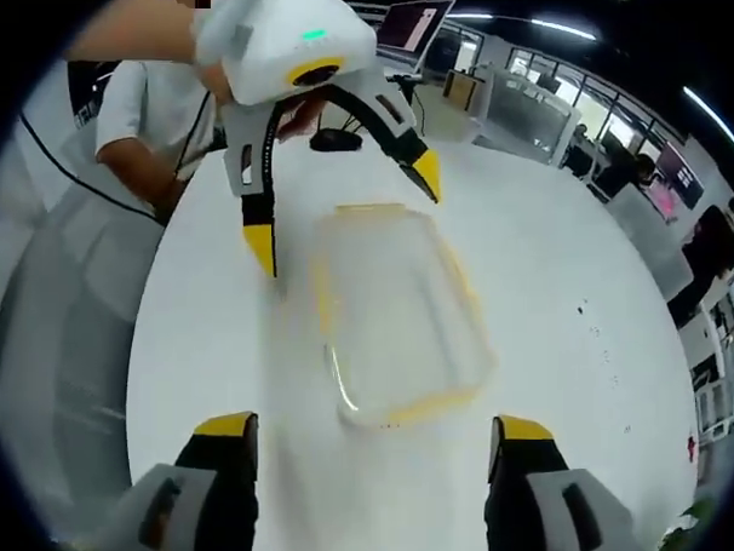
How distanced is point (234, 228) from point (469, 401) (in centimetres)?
33.6

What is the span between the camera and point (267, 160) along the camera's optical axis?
0.488ft

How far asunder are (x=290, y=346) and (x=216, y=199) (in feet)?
0.911

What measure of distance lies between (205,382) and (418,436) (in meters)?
0.194

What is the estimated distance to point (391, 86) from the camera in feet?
0.452

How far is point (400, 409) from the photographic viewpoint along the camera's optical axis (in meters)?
0.190

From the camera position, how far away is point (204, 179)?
1.227 feet

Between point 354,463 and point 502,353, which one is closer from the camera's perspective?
point 354,463

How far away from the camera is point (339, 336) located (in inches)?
8.92

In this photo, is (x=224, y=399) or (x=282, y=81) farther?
(x=224, y=399)

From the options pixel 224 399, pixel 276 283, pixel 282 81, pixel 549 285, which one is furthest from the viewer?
pixel 549 285

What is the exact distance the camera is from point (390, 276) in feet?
0.894

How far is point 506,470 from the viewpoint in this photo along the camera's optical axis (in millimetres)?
59

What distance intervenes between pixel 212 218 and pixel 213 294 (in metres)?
0.136

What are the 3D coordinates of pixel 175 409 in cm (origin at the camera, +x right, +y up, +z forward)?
(-17.9, -12.0, 16.1)

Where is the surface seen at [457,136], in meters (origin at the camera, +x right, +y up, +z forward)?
(0.934, 1.481, 2.281)

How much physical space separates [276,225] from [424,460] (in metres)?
0.304

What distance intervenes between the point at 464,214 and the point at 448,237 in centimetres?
6.8

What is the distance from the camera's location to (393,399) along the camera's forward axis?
19.5 centimetres

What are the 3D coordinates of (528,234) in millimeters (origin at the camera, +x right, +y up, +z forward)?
(263, 72, 354)

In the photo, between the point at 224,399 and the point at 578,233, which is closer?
the point at 224,399

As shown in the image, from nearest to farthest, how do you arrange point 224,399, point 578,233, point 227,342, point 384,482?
point 384,482
point 224,399
point 227,342
point 578,233

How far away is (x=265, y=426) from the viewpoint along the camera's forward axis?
17.0cm
